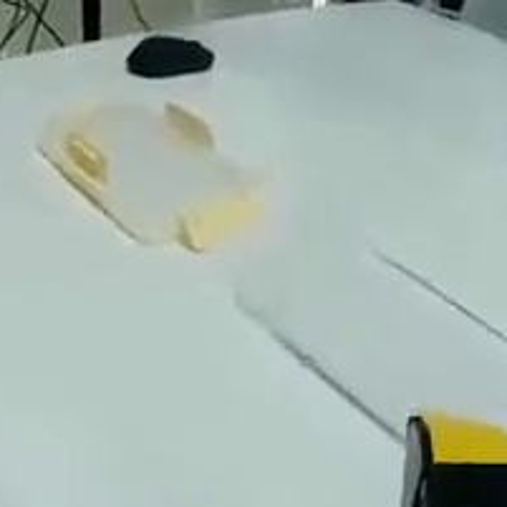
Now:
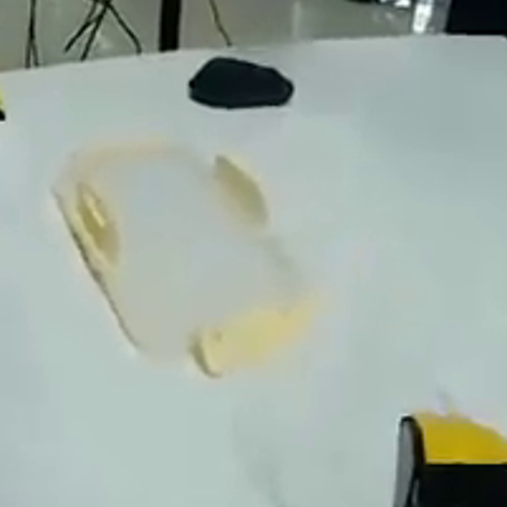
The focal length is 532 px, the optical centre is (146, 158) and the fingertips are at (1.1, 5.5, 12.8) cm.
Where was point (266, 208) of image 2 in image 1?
[212, 137]
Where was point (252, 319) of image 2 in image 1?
[218, 210]
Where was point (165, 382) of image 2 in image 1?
[164, 258]
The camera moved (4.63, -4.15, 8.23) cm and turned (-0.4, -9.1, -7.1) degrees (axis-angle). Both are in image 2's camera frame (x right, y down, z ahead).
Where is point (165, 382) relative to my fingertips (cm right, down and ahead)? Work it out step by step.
In image 1: (164, 258)
Lens distortion: too large to triangulate
Depth by eye ≈ 23.3 cm
Right of the camera ≈ 0.9 cm
Down from the camera ≈ 10.4 cm
Offset = (right, down, depth) − fingertips = (0.9, 10.4, 23.3) − (1.1, 5.5, 12.8) = (-0.2, 4.9, 10.5) cm
Between the fingers? no
